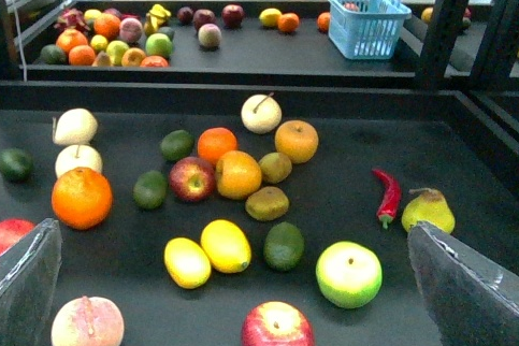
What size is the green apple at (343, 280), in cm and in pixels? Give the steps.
Actual span: about 8.9 cm
Edge pixels: (329, 301), (367, 248)
Apparent span = sqrt((367 - 329)^2 + (301 - 248)^2) = 65 px
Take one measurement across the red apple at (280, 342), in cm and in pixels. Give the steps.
Actual span: about 8.0 cm
Edge pixels: (242, 342), (314, 342)
Apparent span = 314 - 242 = 72 px
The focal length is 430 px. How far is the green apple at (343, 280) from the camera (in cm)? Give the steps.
Depth = focal length * actual span / apparent span = 430 * 8.9 / 65 = 58.9 cm
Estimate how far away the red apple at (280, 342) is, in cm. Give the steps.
Depth = focal length * actual span / apparent span = 430 * 8.0 / 72 = 47.8 cm
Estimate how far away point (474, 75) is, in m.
1.05
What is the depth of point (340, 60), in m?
1.38
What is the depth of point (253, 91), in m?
1.03
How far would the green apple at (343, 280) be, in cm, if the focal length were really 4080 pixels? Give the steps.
Depth = focal length * actual span / apparent span = 4080 * 8.9 / 65 = 558.6 cm
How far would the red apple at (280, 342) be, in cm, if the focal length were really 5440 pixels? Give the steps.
Depth = focal length * actual span / apparent span = 5440 * 8.0 / 72 = 604.4 cm
